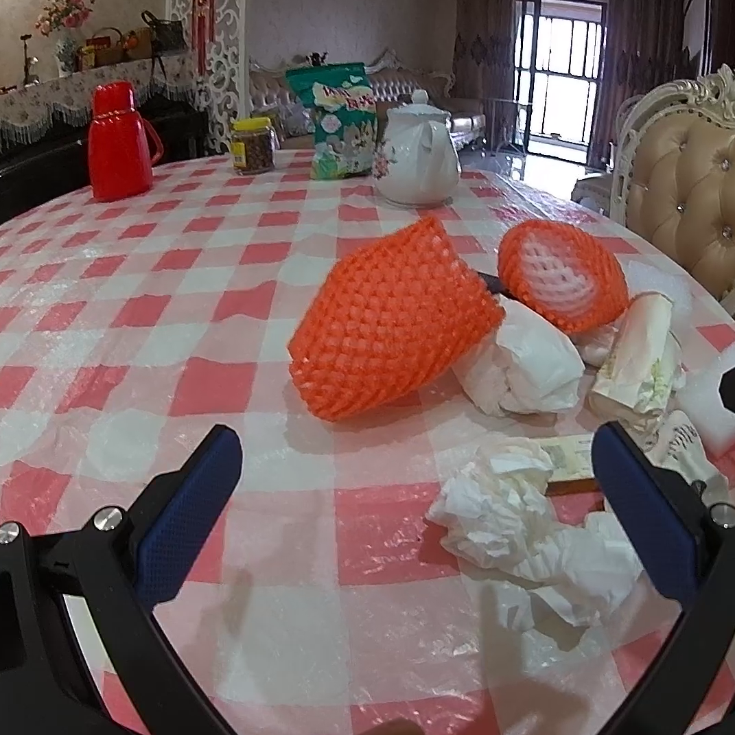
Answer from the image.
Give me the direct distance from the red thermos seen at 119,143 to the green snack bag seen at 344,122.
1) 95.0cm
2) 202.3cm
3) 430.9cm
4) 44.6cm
4
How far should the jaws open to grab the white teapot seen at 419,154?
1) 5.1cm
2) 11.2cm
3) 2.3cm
2
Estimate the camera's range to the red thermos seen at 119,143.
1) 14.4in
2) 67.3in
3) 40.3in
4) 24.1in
4
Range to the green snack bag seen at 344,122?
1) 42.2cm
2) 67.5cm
2
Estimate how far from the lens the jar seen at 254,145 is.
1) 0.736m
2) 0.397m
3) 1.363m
1
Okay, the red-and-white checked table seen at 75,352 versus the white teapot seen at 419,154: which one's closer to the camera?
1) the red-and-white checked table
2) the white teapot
1
